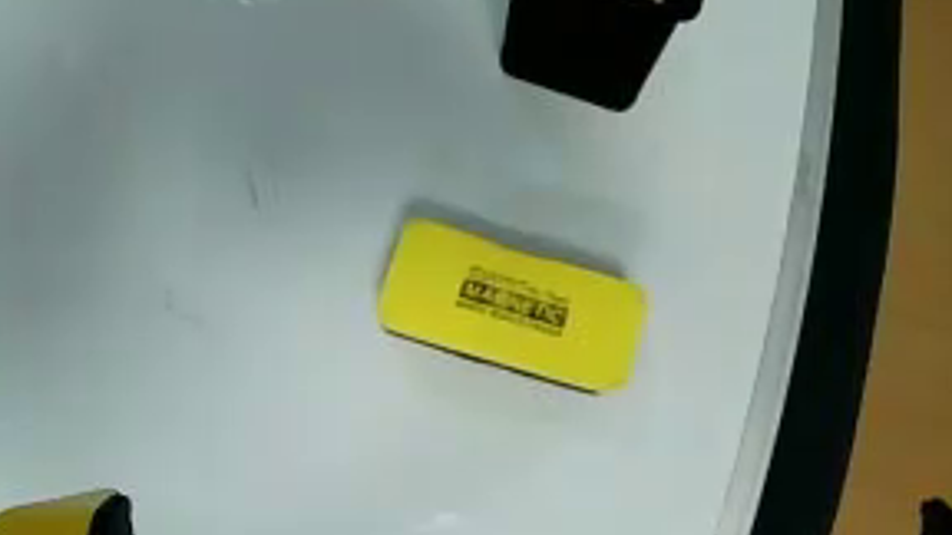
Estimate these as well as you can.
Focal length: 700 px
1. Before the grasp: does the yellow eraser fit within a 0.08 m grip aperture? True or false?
True.
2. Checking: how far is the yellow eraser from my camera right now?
0.287 m from the camera.
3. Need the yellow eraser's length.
About 0.110 m, I think.
